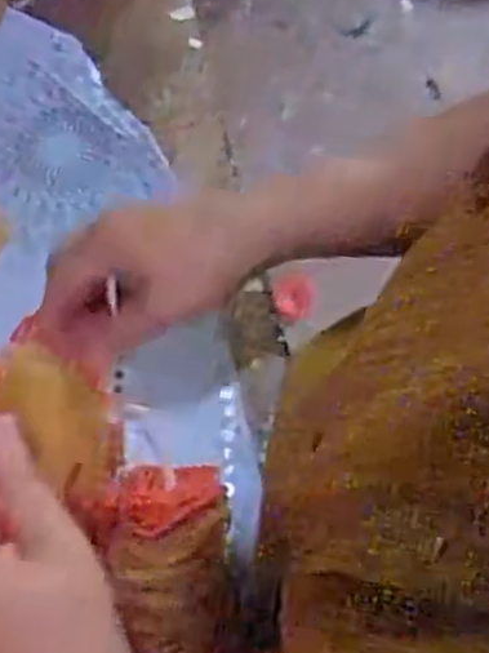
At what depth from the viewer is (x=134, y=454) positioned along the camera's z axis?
0.579 meters

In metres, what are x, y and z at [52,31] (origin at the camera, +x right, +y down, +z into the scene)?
(-0.141, -0.217, 0.659)

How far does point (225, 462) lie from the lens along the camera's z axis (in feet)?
1.945

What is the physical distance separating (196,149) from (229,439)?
207 mm

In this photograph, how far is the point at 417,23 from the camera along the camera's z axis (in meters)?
1.517

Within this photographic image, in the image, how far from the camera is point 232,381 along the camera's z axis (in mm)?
606

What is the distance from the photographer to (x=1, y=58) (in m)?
0.657

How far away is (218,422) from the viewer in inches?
23.55

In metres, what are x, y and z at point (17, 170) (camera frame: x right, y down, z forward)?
(-0.158, -0.108, 0.629)

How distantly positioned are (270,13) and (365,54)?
17.5cm

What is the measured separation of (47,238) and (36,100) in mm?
106

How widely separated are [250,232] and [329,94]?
3.572ft

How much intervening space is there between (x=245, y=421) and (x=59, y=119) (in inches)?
9.74

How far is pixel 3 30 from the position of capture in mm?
668

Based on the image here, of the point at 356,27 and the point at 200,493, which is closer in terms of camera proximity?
the point at 200,493

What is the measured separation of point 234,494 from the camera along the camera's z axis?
587 millimetres

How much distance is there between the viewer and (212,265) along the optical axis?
1.535 feet

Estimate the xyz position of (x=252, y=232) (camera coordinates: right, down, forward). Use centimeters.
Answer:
(0.4, -4.8, 46.8)

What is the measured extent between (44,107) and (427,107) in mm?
1011
